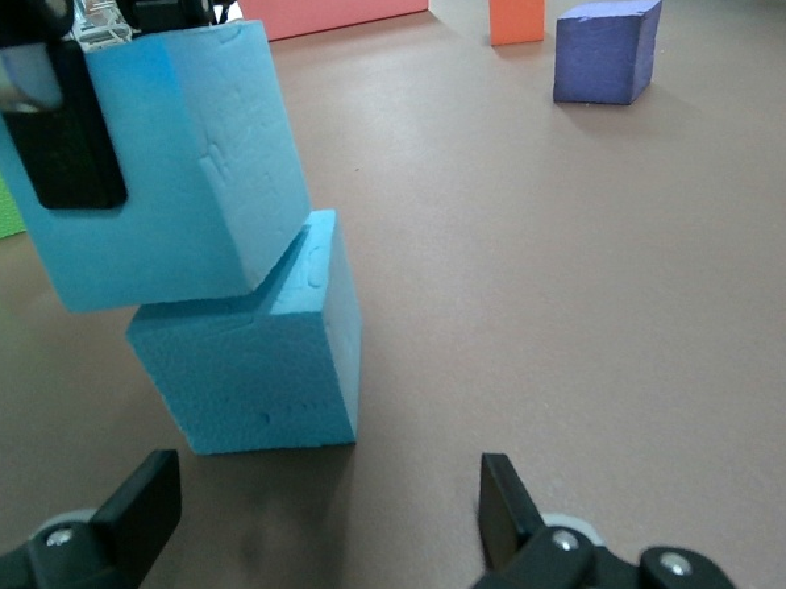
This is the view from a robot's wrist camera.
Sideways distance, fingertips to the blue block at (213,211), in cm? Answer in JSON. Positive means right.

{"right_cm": -2.8}

